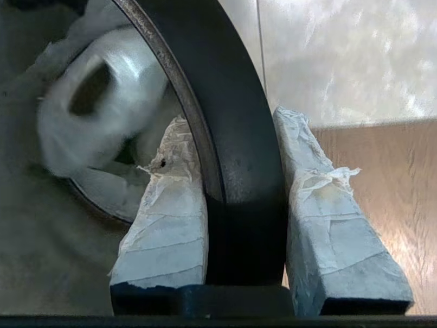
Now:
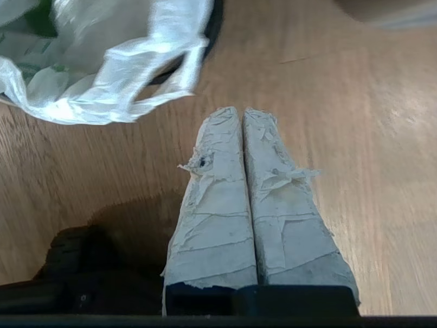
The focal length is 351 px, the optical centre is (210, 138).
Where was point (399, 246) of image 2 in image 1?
out of view
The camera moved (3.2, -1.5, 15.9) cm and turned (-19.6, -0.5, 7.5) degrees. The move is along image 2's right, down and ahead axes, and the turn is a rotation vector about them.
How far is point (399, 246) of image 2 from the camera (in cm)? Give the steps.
Match in image 1: out of view, so can't triangulate
Depth by eye ≈ 57.9 cm
